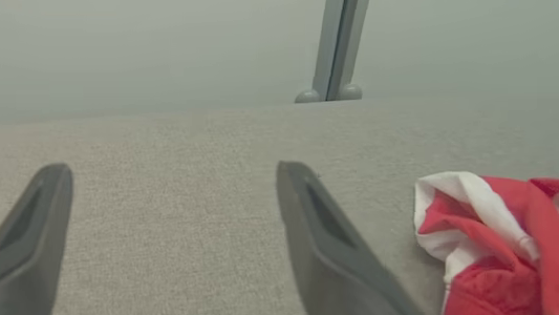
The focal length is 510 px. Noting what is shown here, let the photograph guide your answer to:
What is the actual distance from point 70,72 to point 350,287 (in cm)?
69.9

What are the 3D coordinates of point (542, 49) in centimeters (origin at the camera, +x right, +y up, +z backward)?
(43.9, 18.3, -95.3)

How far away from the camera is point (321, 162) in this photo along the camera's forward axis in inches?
16.58

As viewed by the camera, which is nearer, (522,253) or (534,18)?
(522,253)

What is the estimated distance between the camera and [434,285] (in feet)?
1.049

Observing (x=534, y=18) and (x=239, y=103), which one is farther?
(x=534, y=18)

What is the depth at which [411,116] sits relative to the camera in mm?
518

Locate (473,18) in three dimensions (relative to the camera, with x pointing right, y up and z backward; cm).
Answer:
(30.2, 22.1, -87.4)

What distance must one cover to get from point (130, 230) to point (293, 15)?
520 mm

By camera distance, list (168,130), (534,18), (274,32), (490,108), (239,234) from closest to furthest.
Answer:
(239,234)
(168,130)
(490,108)
(274,32)
(534,18)

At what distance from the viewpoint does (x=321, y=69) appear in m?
0.840

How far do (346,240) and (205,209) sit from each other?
0.274 m

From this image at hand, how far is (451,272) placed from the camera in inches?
11.40

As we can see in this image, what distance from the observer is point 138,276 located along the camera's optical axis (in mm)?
296

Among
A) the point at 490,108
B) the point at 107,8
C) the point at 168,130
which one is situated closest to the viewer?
the point at 168,130

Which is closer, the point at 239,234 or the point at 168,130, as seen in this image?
the point at 239,234

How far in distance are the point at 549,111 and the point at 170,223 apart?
41.1 cm

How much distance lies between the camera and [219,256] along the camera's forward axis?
0.317m

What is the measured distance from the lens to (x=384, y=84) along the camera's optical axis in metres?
0.898

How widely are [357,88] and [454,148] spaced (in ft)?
1.411

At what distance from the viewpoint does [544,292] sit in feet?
0.790

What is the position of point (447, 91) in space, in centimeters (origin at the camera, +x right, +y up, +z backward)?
(27.8, 11.2, -93.3)

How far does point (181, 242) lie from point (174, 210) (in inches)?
1.31
